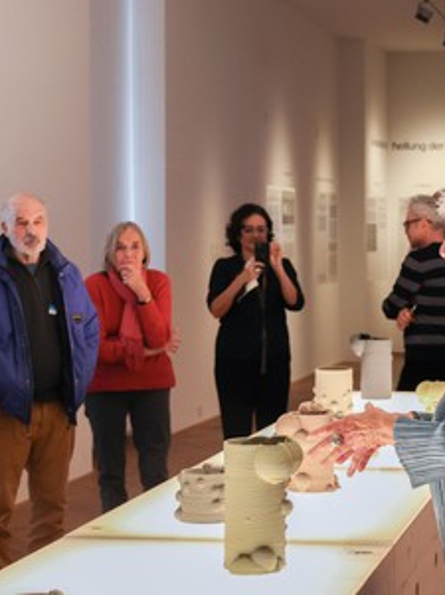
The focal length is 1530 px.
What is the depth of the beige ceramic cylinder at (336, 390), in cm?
508.6
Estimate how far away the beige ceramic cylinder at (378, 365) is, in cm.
581.6
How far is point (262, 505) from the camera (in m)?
2.86
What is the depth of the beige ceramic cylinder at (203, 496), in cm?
346.7
